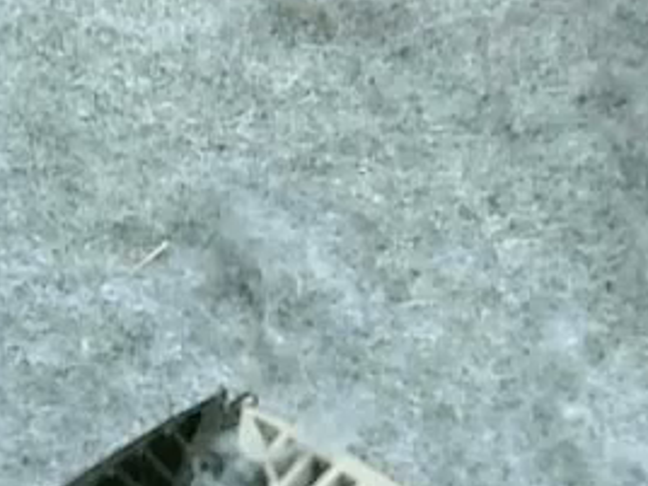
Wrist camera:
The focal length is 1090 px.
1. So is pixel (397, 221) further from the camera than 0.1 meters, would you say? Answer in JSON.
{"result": true}
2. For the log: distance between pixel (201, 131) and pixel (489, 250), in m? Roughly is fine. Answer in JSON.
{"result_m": 0.04}
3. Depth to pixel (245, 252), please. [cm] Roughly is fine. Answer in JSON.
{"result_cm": 14}
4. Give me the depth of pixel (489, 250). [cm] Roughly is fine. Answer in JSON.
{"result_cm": 14}
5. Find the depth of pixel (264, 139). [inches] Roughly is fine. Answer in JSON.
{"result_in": 6}
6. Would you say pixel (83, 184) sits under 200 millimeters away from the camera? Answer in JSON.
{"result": true}
